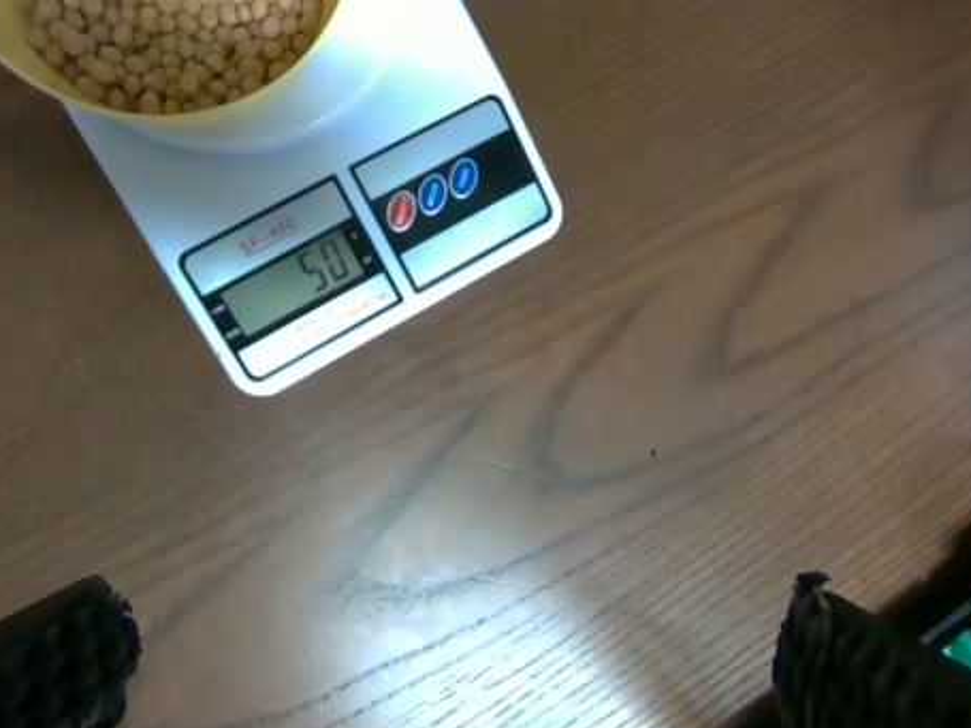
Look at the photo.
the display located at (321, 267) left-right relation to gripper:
left
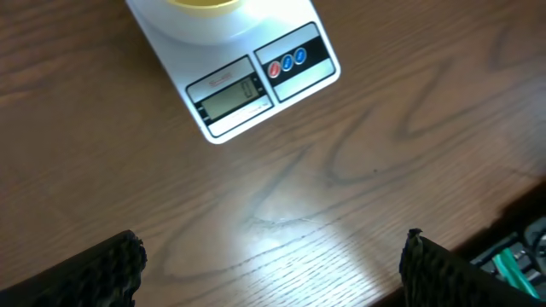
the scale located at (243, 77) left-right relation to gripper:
left
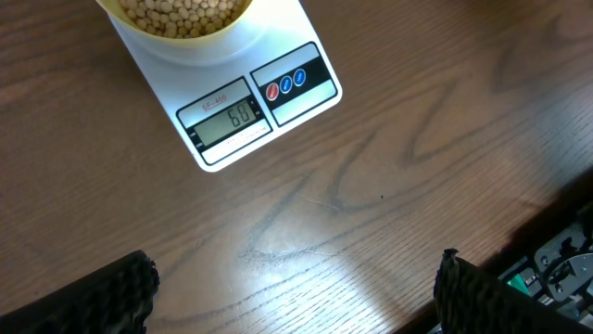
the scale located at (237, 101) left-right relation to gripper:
left
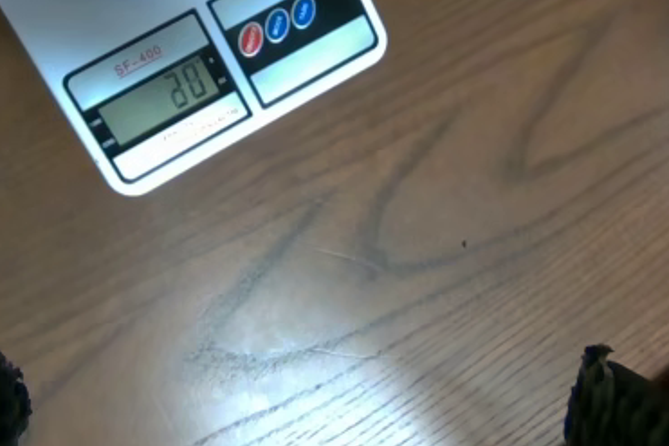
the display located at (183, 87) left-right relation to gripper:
left
